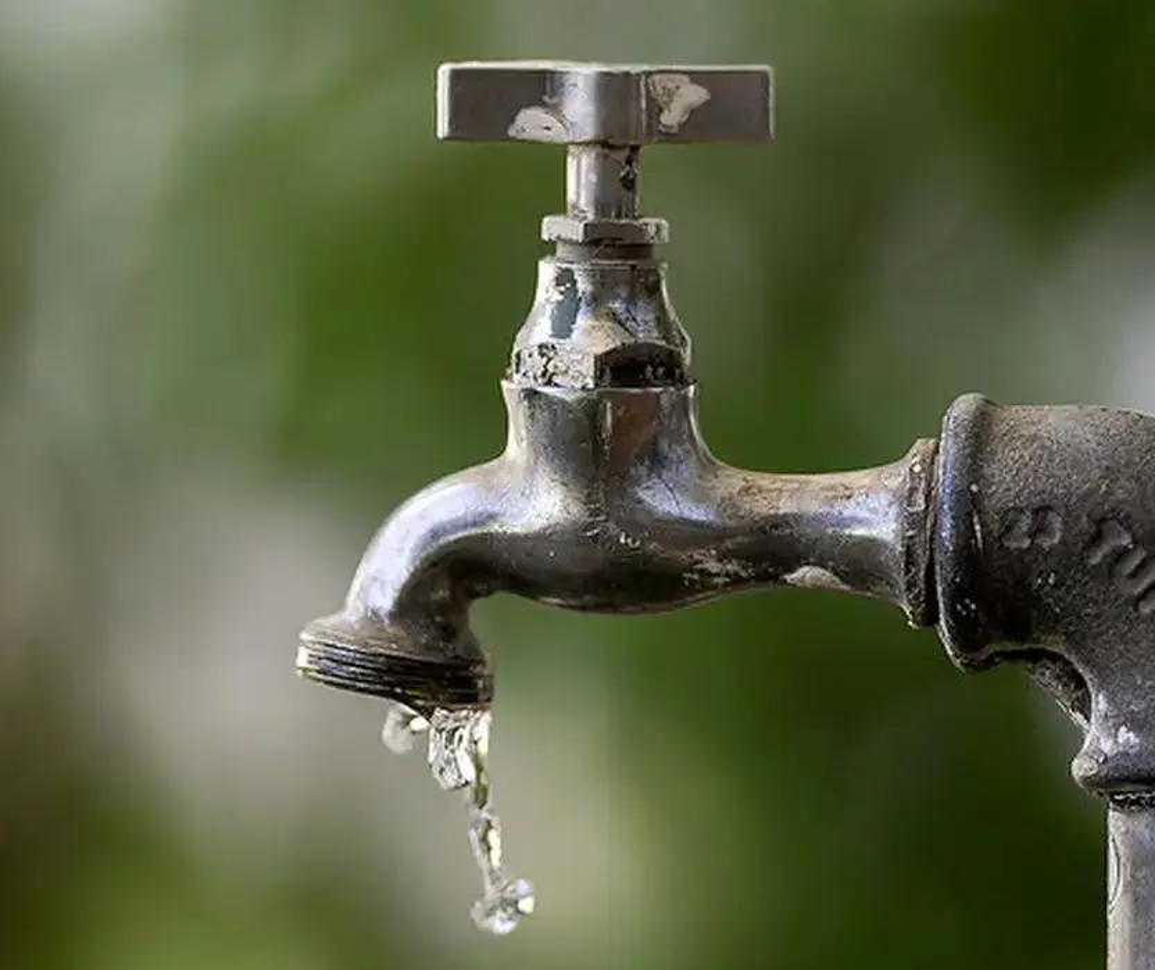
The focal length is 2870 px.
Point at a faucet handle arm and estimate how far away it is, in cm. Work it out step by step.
Pixel: (601, 103)
Endpoints: (437, 100), (771, 103)
Size in the image = √((771 - 437)² + (103 - 100)²) = 334 px
Physical size ≈ 5.4 cm
Depth = focal length × physical size / size in the image = 2870 × 5.4 / 334 = 46.4 cm
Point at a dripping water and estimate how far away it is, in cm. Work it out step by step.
Pixel: (474, 783)
Endpoints: (432, 713), (515, 927)
Size in the image = √((515 - 432)² + (927 - 713)²) = 230 px
Physical size ≈ 4.1 cm
Depth = focal length × physical size / size in the image = 2870 × 4.1 / 230 = 51.2 cm
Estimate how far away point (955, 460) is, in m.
0.446
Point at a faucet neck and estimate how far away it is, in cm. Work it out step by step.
Pixel: (601, 322)
Endpoints: (521, 329), (676, 317)
Size in the image = √((676 - 521)² + (329 - 317)²) = 155 px
Physical size ≈ 2.5 cm
Depth = focal length × physical size / size in the image = 2870 × 2.5 / 155 = 46.3 cm
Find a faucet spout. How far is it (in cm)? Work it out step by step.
Pixel: (610, 537)
Endpoints: (304, 632), (932, 471)
Size in the image = √((932 - 304)² + (632 - 471)²) = 648 px
Physical size ≈ 10.7 cm
Depth = focal length × physical size / size in the image = 2870 × 10.7 / 648 = 47.4 cm
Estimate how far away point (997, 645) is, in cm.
45.4
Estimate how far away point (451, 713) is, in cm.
48.9
